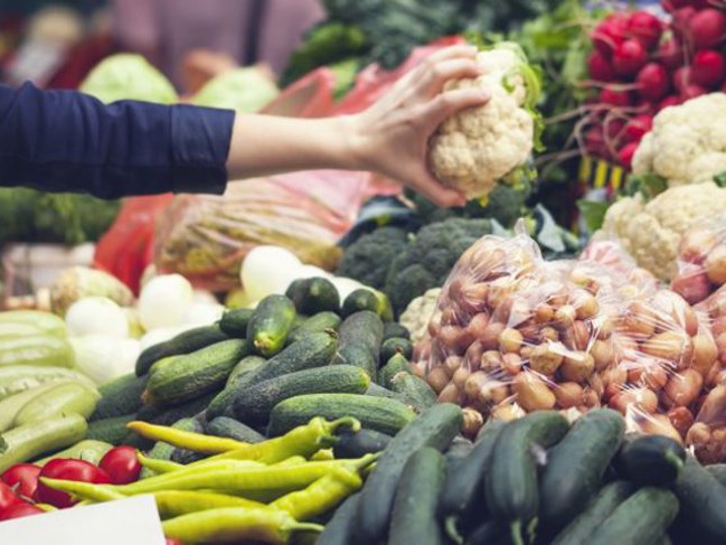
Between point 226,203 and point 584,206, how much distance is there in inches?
51.8

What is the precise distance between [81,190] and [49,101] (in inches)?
9.9

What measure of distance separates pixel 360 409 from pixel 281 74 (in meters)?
4.84

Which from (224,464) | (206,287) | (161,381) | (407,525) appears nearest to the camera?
(407,525)

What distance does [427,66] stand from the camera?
124 inches

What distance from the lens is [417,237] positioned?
150 inches

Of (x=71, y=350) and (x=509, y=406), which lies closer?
(x=509, y=406)

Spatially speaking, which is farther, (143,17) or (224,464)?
(143,17)

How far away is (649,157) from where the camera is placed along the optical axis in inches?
148

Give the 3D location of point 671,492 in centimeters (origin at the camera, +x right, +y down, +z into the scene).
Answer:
(48, 34, 196)

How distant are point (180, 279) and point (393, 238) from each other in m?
0.78

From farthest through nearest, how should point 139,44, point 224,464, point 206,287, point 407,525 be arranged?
point 139,44
point 206,287
point 224,464
point 407,525

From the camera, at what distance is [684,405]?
8.49 feet

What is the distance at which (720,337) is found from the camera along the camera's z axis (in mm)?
2706

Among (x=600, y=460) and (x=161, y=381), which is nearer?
(x=600, y=460)

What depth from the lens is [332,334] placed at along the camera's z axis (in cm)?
282

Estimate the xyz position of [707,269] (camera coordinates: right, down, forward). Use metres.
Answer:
(0.80, -0.01, 2.94)

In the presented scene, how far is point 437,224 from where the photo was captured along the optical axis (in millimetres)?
3815

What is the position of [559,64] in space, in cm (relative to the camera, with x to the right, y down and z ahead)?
(77, -81, 491)

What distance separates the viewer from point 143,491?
7.35 ft

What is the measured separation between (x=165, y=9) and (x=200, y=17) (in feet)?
1.06

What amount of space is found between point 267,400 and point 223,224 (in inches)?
84.0

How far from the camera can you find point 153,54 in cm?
830
